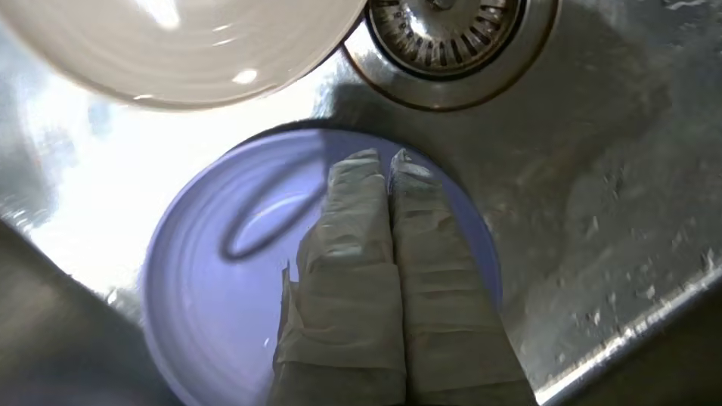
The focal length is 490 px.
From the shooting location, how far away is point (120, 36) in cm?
23.1

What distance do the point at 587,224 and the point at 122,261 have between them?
0.275m

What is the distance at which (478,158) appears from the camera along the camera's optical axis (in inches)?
11.04

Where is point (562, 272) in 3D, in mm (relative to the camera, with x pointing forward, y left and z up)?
(302, -121, -42)

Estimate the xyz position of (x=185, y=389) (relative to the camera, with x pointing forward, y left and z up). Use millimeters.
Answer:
(275, 101, -107)

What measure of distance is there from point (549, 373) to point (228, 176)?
23.3 centimetres

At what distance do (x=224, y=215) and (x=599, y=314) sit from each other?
0.235m

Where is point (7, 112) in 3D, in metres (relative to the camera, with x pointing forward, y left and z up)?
(0.251, 0.190, 0.049)

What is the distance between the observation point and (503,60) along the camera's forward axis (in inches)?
10.64

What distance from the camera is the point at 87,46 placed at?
0.231 m

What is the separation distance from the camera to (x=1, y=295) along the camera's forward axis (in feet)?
0.857

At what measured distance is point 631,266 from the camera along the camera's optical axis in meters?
0.305

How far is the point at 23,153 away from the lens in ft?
0.844

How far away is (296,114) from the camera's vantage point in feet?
0.875

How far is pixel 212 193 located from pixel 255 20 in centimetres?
9.2

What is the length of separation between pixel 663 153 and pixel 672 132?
13mm

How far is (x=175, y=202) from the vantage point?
0.838ft

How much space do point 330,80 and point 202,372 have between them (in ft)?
0.601
